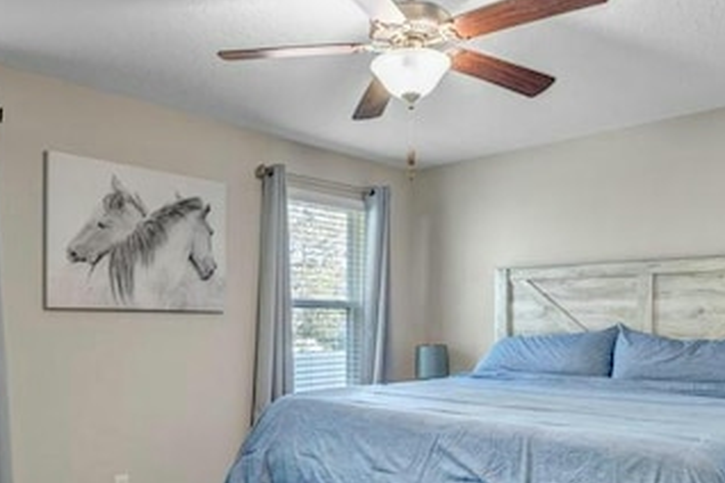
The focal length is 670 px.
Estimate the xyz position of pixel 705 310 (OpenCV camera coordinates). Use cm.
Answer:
(194, 40, 371)

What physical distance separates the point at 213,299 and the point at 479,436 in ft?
7.15

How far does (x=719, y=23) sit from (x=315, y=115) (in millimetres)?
2073

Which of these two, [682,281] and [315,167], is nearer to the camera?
[682,281]

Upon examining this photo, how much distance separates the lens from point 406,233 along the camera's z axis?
5364mm

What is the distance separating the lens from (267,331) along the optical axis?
13.5 ft

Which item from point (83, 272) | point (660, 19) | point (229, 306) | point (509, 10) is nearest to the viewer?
point (509, 10)

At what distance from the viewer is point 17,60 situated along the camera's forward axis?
10.7ft

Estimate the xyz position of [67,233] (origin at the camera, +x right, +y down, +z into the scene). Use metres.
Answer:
(-1.48, -0.02, 3.40)

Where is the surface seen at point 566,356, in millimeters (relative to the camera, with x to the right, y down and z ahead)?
(1191, 682, 3810)

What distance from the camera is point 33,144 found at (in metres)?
3.36

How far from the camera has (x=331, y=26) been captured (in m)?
2.86

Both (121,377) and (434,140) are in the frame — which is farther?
(434,140)

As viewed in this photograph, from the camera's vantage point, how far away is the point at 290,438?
9.45 feet

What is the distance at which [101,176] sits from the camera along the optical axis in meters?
3.56

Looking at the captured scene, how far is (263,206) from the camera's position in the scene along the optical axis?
4.29 m

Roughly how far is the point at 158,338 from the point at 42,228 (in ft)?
2.74

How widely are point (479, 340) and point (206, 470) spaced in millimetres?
2159

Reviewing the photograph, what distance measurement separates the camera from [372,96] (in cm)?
284

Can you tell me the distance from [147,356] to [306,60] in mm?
1799

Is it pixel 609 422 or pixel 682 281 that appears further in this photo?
pixel 682 281

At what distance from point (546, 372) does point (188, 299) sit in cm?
212

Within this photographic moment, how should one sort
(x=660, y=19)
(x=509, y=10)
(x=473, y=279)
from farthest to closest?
(x=473, y=279), (x=660, y=19), (x=509, y=10)
